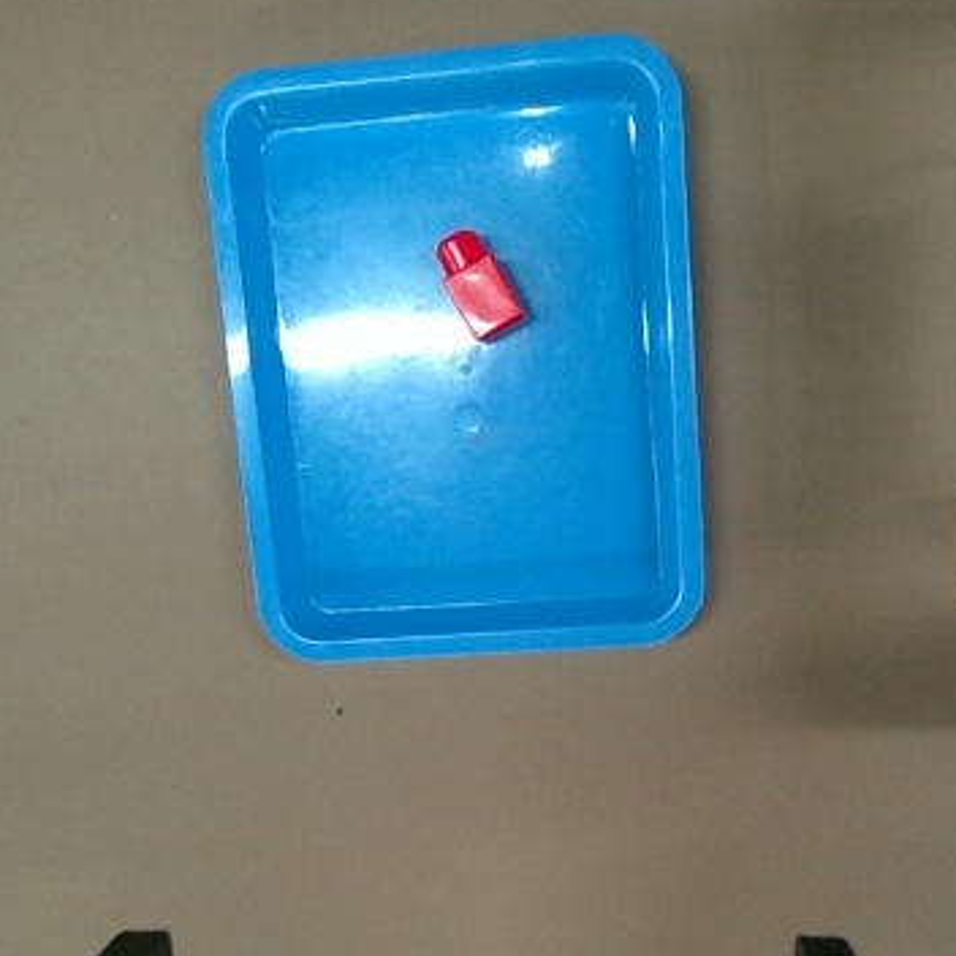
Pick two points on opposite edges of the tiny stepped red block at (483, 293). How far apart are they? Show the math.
True size: about 6.3 cm
Opposite edges: (449, 234), (506, 333)
Apparent size = sqrt((506 - 449)^2 + (333 - 234)^2) = 114 px
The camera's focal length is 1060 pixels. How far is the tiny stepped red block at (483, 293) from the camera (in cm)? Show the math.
Distance from the camera = focal length * true size / apparent size = 1060 * 6.3 / 114 = 58.6 cm
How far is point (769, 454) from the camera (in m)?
0.62
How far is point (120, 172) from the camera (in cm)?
61.2
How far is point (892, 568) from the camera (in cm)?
62.7
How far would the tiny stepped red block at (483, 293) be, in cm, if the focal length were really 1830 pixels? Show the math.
Distance from the camera = focal length * true size / apparent size = 1830 * 6.3 / 114 = 101.1 cm
